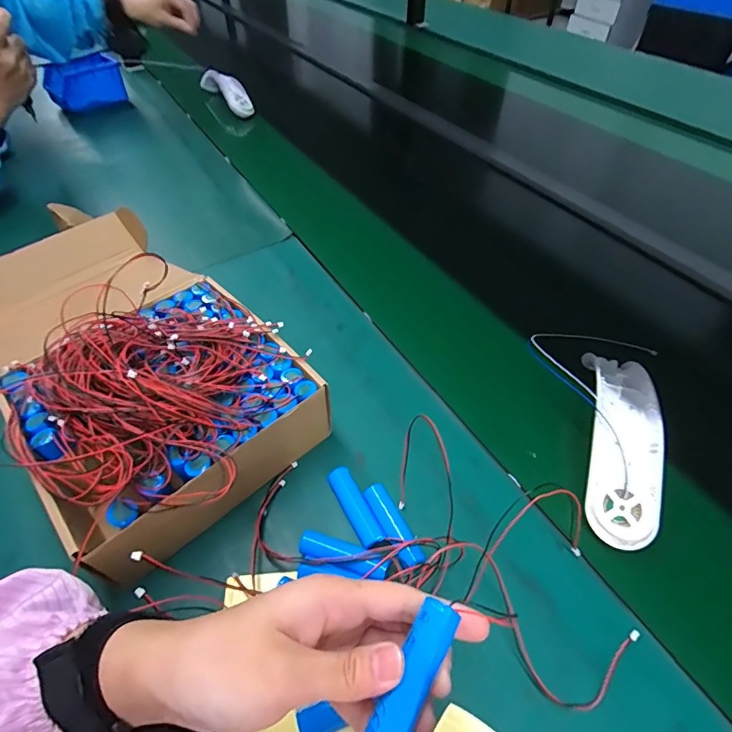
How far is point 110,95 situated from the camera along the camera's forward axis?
93.2 centimetres

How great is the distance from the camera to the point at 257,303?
549 millimetres

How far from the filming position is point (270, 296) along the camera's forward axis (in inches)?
21.64

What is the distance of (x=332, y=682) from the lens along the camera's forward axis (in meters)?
0.190

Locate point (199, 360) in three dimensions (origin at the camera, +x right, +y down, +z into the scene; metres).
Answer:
(-0.137, -0.005, 0.360)

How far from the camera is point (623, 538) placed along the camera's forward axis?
33.2 centimetres

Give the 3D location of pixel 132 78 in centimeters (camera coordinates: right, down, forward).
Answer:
(-50.9, -62.6, 95.4)

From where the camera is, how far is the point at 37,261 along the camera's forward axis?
1.725ft

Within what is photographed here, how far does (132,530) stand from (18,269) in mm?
416

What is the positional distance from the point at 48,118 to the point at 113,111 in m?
0.134

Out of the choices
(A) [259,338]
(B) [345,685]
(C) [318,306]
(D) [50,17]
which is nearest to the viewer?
(B) [345,685]

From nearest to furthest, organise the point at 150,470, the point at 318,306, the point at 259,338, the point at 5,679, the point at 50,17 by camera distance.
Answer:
the point at 5,679
the point at 150,470
the point at 259,338
the point at 318,306
the point at 50,17

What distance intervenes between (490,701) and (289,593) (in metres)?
0.160

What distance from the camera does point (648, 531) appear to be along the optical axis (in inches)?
12.96

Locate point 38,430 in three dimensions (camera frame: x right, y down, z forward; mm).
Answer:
(-246, 48, 328)

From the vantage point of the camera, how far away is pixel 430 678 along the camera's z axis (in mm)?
195

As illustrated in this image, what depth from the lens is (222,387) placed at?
34.0 cm

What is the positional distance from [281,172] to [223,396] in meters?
1.215

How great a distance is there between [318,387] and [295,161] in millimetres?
1217

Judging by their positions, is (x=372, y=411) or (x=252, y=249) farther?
(x=252, y=249)

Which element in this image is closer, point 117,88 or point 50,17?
point 50,17

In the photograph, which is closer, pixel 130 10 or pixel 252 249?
pixel 252 249
